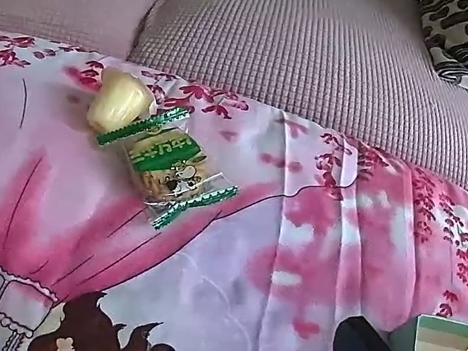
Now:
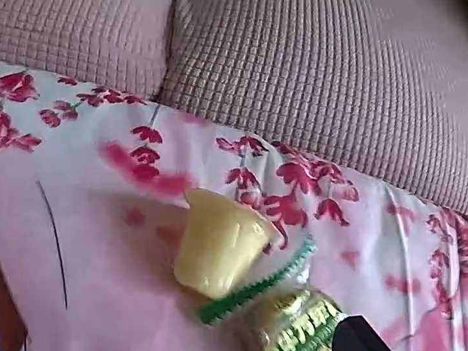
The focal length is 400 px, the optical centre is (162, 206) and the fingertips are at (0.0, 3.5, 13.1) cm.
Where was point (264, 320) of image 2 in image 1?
[135, 140]
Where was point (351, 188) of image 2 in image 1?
[243, 104]
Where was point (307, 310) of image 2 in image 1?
[167, 137]
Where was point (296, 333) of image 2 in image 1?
[157, 148]
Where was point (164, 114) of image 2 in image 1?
[111, 58]
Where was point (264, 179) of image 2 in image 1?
[169, 90]
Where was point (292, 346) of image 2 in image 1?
[152, 155]
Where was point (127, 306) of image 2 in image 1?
[55, 133]
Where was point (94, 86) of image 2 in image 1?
[71, 44]
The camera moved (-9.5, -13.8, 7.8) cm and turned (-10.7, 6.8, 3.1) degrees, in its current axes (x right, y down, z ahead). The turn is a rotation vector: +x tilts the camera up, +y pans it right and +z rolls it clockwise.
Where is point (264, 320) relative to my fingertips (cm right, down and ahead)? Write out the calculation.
Match in image 1: (135, 140)
Lens distortion: small
With the camera's turn undone = (135, 140) rotated by (10.7, -6.8, -3.1) degrees = (78, 61)
Parallax in y = 61 - 320 = -259 px
Pixels from centre = 61 - 206 = -145 px
Depth = (focal length × move down - pixels from centre × move ahead) / parallax = (400 × (-13.8) - (-145) × 7.8) / (-259) = (-5520 - (-1131)) / (-259) = -4389 / (-259) = 16.9 cm
Right of the camera ≈ 4.6 cm
Down from the camera ≈ 5.1 cm
From the fingertips = (right, down, depth) - fingertips = (4.6, 5.1, 16.9) - (0.0, 3.5, 13.1) = (4.6, 1.6, 3.8) cm
Is that point where the fingertips would close? no
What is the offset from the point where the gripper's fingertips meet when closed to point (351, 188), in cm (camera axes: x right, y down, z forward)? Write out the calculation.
Match in image 1: (243, 104)
Lens distortion: large, but it has little effect on this depth
With the camera's turn undone = (243, 104) rotated by (10.7, -6.8, -3.1) degrees = (190, 19)
Parallax in y = 19 - 188 = -169 px
Pixels from centre = 19 - 206 = -187 px
Depth = (focal length × move down - pixels from centre × move ahead) / parallax = (400 × (-13.8) - (-187) × 7.8) / (-169) = (-5520 - (-1458.6)) / (-169) = -4061.4 / (-169) = 24.0 cm
Right of the camera ≈ 12.3 cm
Down from the camera ≈ -1.2 cm
From the fingertips = (right, down, depth) - fingertips = (12.3, -1.2, 24.0) - (0.0, 3.5, 13.1) = (12.3, -4.7, 10.9) cm
Is that point where the fingertips would close? no
